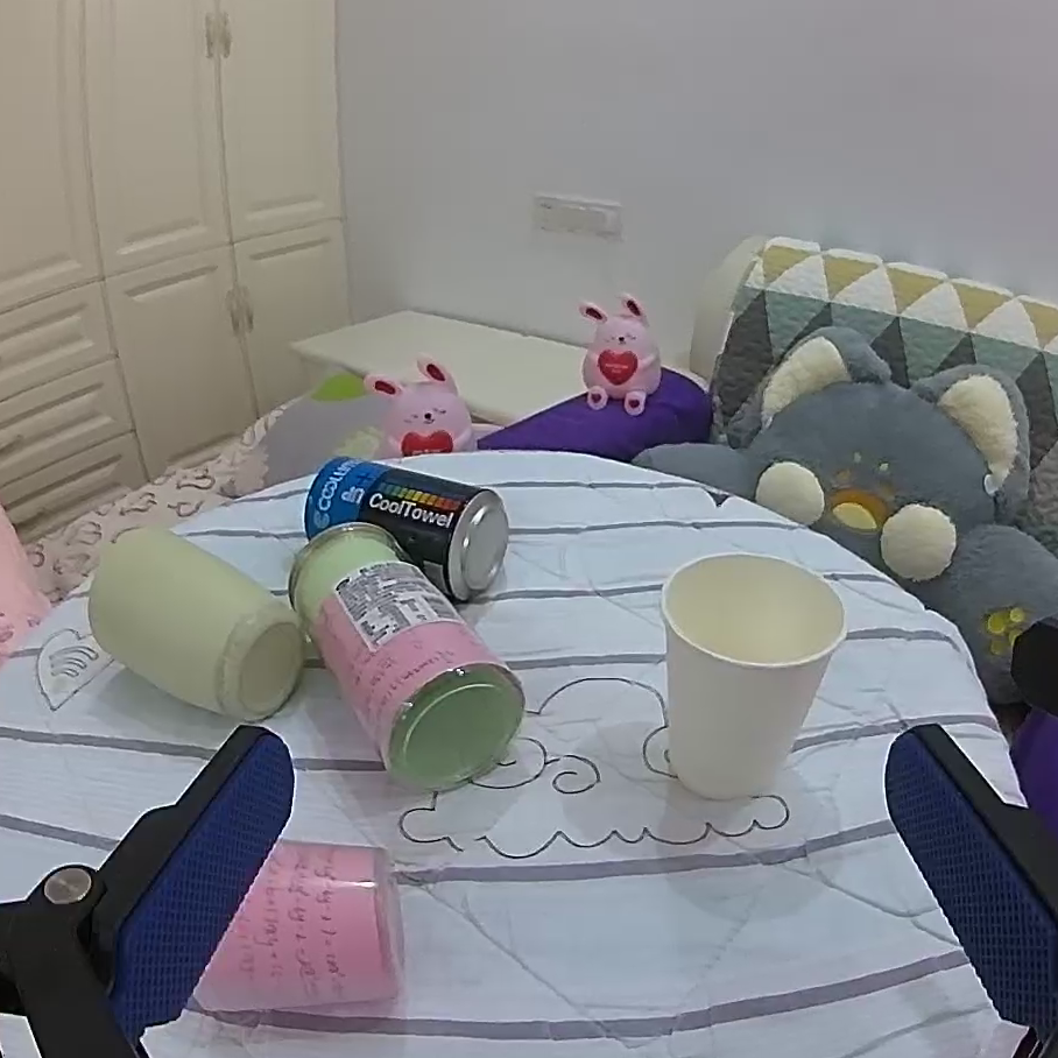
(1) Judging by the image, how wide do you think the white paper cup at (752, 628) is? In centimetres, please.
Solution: ~5.8 cm
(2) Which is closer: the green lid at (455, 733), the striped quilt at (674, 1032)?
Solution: The striped quilt
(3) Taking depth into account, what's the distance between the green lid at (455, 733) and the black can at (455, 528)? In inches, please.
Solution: ~5.1 in
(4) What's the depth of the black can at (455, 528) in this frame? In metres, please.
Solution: ~0.379 m
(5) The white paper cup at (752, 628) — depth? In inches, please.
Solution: ~11.9 in
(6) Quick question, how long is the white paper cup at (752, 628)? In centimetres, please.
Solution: ~10.0 cm
